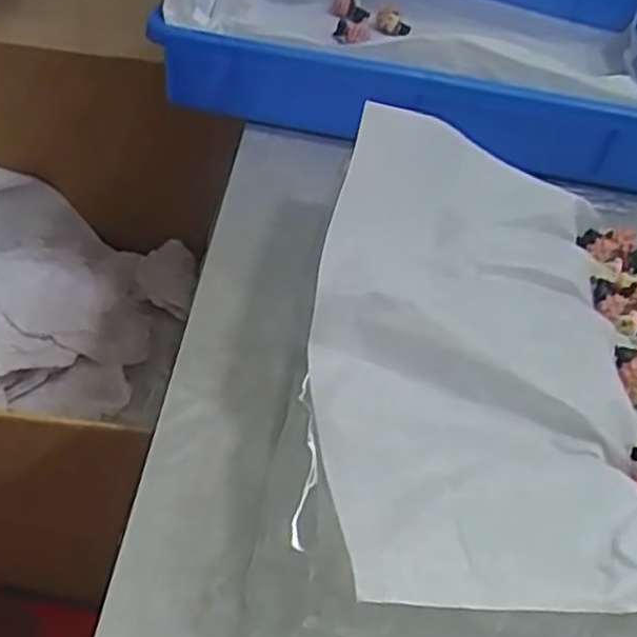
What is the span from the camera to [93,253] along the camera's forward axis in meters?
0.764

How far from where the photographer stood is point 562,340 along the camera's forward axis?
367 millimetres

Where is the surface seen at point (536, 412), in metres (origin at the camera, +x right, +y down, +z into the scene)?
(0.088, 0.038, 0.340)

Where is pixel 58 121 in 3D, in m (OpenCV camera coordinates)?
(-0.239, -0.181, 0.734)

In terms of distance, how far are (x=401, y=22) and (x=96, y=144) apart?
29.1cm

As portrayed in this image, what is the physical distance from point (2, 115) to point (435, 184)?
19.84 inches

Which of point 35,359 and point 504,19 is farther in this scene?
point 504,19

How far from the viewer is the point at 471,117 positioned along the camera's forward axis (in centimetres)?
53.0

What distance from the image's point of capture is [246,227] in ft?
1.549

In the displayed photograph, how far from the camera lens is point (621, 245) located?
1.445 feet

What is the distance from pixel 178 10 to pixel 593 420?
369 millimetres

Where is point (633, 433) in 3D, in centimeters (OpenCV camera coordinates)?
(12.9, 4.7, 34.6)

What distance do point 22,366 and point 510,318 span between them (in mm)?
394

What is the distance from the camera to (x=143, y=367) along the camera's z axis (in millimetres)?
658

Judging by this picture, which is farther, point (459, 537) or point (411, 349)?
point (411, 349)

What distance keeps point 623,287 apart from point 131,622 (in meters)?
0.277

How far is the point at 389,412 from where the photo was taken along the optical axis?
0.319 metres

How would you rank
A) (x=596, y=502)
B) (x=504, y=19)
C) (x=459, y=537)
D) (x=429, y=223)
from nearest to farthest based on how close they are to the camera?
(x=459, y=537) < (x=596, y=502) < (x=429, y=223) < (x=504, y=19)

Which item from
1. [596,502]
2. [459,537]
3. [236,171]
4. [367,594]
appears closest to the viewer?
[367,594]

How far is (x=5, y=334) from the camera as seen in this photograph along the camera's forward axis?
612 mm

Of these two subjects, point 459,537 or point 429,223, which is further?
point 429,223

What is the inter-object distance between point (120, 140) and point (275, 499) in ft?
1.567

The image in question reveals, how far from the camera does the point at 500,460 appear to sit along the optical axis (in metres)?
0.308
